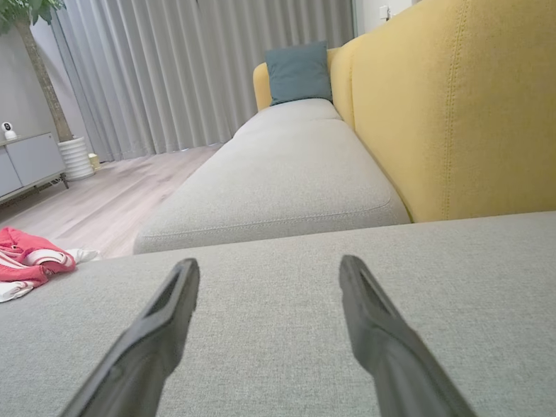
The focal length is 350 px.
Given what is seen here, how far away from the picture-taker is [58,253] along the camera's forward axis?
49.5 cm

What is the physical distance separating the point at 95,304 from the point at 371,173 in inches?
24.14

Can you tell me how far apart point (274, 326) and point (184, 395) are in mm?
89

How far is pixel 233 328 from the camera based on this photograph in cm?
29.3

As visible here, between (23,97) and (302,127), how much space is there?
2.944 metres

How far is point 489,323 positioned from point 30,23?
3.970 m

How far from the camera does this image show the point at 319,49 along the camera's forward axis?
2714 millimetres

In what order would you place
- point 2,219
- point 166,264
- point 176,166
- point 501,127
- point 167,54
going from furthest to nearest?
point 167,54 > point 176,166 > point 2,219 > point 501,127 > point 166,264

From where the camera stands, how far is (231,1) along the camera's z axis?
343.8 cm

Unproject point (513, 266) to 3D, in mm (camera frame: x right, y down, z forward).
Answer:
(217, 54, 322)

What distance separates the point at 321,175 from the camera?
0.770 metres

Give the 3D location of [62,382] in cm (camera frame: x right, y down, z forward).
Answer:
(-17.8, 14.3, 26.6)

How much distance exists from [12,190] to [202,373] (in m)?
2.901

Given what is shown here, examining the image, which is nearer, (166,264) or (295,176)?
(166,264)

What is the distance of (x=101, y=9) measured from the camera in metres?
3.498

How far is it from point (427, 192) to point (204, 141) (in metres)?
3.536

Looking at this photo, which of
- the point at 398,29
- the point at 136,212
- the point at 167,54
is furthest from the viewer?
the point at 167,54

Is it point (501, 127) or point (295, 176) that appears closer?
point (501, 127)

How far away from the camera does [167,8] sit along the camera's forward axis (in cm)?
348.2

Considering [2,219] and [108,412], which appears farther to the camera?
[2,219]

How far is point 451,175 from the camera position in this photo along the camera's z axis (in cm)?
55.8

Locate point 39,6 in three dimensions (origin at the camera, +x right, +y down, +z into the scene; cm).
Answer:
(-198.3, -168.6, 290.7)

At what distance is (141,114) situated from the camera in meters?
3.845
